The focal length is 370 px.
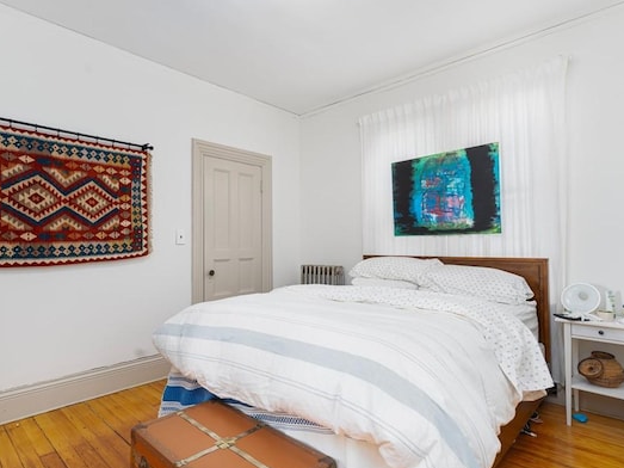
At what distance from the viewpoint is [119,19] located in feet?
8.05

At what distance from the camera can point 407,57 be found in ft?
10.3

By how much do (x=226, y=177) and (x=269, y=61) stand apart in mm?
1128

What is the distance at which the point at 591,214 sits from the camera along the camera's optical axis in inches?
103

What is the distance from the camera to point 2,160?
2.15m

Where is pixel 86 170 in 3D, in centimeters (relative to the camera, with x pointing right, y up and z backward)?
(-162, 46, -254)

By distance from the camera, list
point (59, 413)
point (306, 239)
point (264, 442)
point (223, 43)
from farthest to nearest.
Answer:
1. point (306, 239)
2. point (223, 43)
3. point (59, 413)
4. point (264, 442)

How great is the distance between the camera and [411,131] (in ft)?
11.2

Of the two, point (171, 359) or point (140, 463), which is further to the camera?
point (171, 359)

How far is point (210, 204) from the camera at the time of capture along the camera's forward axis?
3.43 meters

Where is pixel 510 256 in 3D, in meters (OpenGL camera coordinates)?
(1.47, -0.16, -2.89)

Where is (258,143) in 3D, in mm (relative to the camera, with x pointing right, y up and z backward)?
(-580, 961, -3911)

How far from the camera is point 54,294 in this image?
2414mm

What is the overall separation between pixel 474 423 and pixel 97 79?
313 cm

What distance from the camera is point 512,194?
2891 mm

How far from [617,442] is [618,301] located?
0.84m

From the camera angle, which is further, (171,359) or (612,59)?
(612,59)

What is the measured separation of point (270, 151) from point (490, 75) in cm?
215

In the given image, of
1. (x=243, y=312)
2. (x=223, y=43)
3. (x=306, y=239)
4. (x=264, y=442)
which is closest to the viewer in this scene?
(x=264, y=442)

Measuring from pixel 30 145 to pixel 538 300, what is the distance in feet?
11.8

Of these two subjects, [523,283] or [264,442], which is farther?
[523,283]

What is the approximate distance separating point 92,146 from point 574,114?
134 inches

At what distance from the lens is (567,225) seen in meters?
2.67
